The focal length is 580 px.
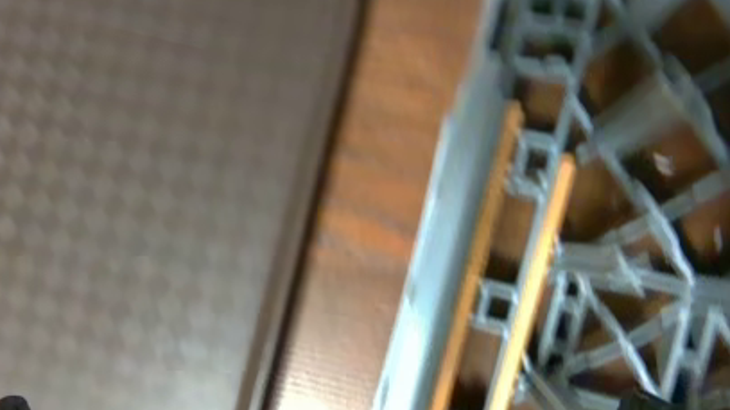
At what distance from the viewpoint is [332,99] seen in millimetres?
286

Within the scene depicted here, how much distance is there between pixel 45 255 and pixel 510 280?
0.786 feet

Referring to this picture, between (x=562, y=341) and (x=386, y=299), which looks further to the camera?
(x=386, y=299)

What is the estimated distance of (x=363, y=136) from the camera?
0.285 meters

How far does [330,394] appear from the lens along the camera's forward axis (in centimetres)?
27.8

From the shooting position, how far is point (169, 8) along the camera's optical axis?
0.301 m

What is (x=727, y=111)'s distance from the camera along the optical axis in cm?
25.6

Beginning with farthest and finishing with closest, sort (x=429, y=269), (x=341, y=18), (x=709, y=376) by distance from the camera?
(x=341, y=18) > (x=709, y=376) > (x=429, y=269)

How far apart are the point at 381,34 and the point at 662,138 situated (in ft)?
0.438

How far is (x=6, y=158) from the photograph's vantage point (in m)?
0.306

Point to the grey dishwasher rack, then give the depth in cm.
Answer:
(677,145), 26.0 cm

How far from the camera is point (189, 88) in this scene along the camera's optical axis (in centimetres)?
29.7

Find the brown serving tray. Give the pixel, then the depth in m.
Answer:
[49, 179], 0.302 m

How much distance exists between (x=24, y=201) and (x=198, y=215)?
103 mm

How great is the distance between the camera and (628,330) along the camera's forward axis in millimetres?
251

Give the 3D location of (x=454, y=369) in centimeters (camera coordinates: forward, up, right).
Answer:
(25.7, -7.3, 3.9)

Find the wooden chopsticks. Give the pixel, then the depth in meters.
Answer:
[522, 321], 0.252 meters

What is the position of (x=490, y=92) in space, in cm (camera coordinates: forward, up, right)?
(18.3, 3.4, 3.8)

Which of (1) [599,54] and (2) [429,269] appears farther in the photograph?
(1) [599,54]

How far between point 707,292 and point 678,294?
0.034 ft
